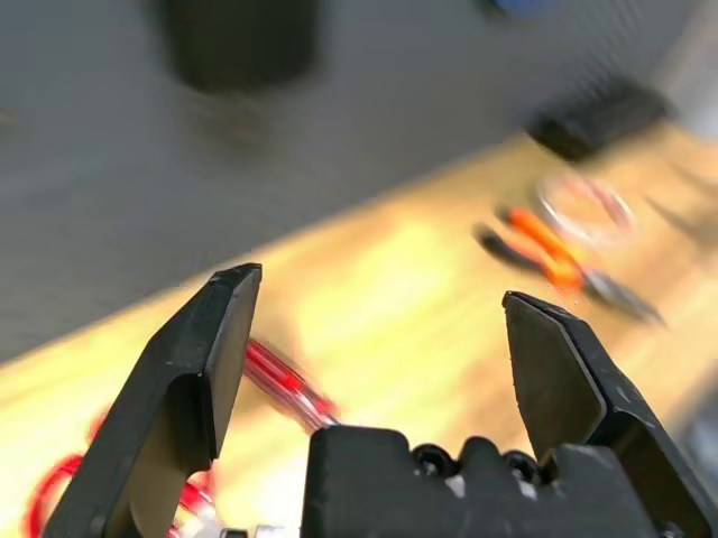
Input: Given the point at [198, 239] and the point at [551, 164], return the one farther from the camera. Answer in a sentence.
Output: Of the point at [198, 239] and the point at [551, 164], the one farther from the camera is the point at [551, 164].
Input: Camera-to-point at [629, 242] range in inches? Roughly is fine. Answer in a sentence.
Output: The camera sees the point at [629, 242] at a depth of 16 inches.
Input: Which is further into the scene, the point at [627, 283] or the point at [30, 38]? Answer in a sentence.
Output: Of the point at [627, 283] and the point at [30, 38], the one with the larger depth is the point at [627, 283].
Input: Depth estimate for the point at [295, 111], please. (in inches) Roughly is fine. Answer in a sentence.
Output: Measured from the camera, the point at [295, 111] is 12 inches away.
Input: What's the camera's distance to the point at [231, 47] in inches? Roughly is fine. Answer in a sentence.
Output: The point at [231, 47] lies at roughly 10 inches from the camera.
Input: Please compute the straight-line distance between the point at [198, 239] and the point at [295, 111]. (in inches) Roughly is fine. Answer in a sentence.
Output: From the point at [198, 239] to the point at [295, 111] it is 4 inches.
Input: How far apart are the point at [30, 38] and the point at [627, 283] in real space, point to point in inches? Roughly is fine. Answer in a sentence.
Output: The point at [30, 38] and the point at [627, 283] sit about 16 inches from each other.
